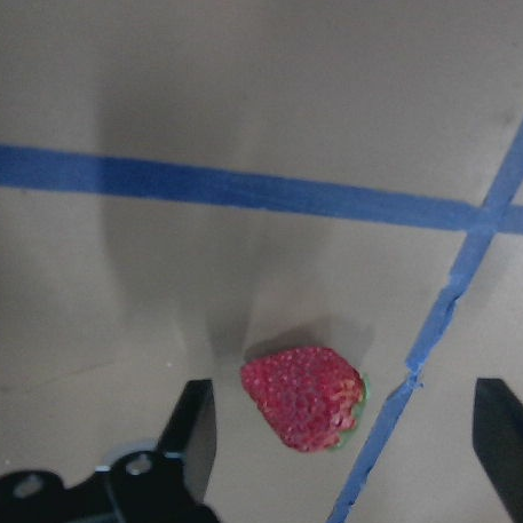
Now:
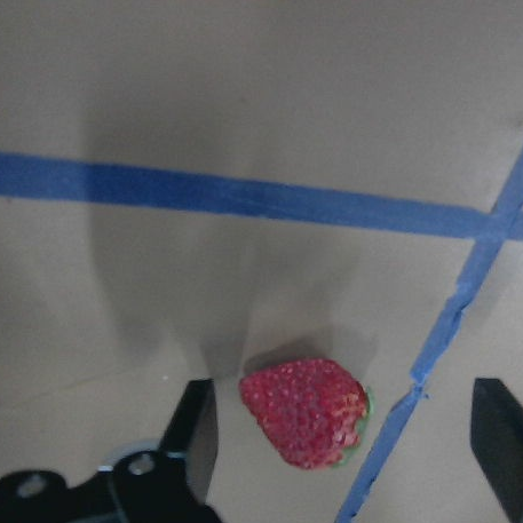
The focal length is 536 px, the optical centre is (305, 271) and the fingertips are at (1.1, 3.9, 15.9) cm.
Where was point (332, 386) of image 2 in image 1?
[330, 372]
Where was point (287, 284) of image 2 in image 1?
[287, 274]
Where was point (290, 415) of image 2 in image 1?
[289, 400]
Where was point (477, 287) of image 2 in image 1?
[470, 279]
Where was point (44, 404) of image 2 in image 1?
[53, 389]
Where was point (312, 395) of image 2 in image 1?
[311, 380]
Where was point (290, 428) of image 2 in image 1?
[289, 412]
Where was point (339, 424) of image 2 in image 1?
[336, 407]
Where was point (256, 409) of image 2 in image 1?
[257, 394]
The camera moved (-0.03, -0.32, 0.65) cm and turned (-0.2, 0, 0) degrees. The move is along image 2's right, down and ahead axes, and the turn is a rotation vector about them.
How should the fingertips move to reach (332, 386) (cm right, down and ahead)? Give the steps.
Match in image 1: (330, 372)
Lens distortion: small
Without the rotation = (330, 372) rotated by (0.2, 0, 0) degrees = (330, 370)
Disparity in y = 370 - 386 = -16 px
Pixels from centre = 370 - 271 = 99 px
Depth = (focal length * move down - pixels from centre * move ahead) / disparity = (536 * (-0.32) - 99 * 0.65) / (-16) = (-171.52 - 64.35) / (-16) = -235.87 / (-16) = 14.7 cm
Right of the camera = (x - centre x) * depth / focal length = (332 - 305) * 14.7 / 536 = 0.7 cm
Down from the camera = (y - centre y) * depth / focal length = (386 - 271) * 14.7 / 536 = 3.2 cm
From the fingertips = (right, down, depth) - fingertips = (0.7, 3.2, 14.7) - (1.1, 3.9, 15.9) = (-0.4, -0.7, -1.2) cm
Would closing now pinch that exact spot? yes
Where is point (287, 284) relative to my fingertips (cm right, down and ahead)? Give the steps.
Match in image 1: (287, 274)
Lens distortion: small
Without the rotation = (287, 274) rotated by (0.2, 0, 0) degrees = (287, 272)
Disparity in y = 272 - 284 = -12 px
Pixels from centre = 272 - 271 = 1 px
Depth = (focal length * move down - pixels from centre * move ahead) / disparity = (536 * (-0.32) - 1 * 0.65) / (-12) = (-171.52 - 0.65) / (-12) = -172.17 / (-12) = 14.3 cm
Right of the camera = (x - centre x) * depth / focal length = (287 - 305) * 14.3 / 536 = -0.5 cm
Down from the camera = (y - centre y) * depth / focal length = (284 - 271) * 14.3 / 536 = 0.3 cm
From the fingertips = (right, down, depth) - fingertips = (-0.5, 0.3, 14.3) - (1.1, 3.9, 15.9) = (-1.6, -3.6, -1.6) cm
Would closing now pinch that exact spot? no
